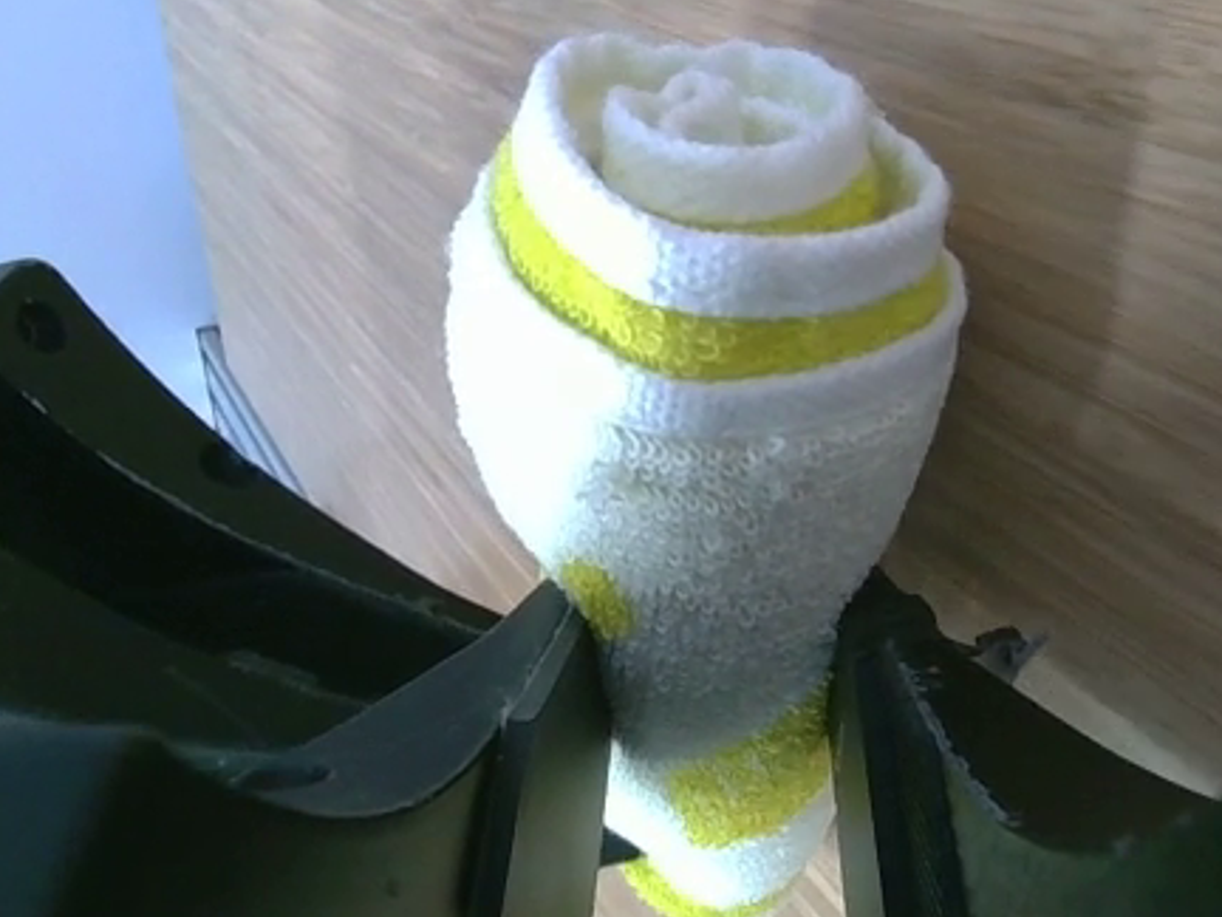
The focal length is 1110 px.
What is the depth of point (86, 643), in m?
0.140
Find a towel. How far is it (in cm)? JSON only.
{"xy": [711, 284], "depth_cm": 9.8}
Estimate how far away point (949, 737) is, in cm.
8.7
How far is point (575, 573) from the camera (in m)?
0.118
